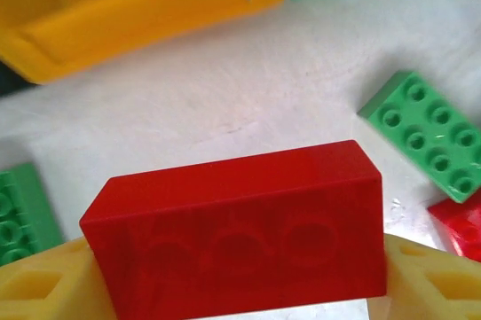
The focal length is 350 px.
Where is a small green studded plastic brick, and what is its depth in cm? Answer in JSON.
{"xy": [411, 114], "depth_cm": 16.4}
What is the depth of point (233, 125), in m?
0.19
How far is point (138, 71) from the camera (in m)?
0.19
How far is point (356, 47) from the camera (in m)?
0.18
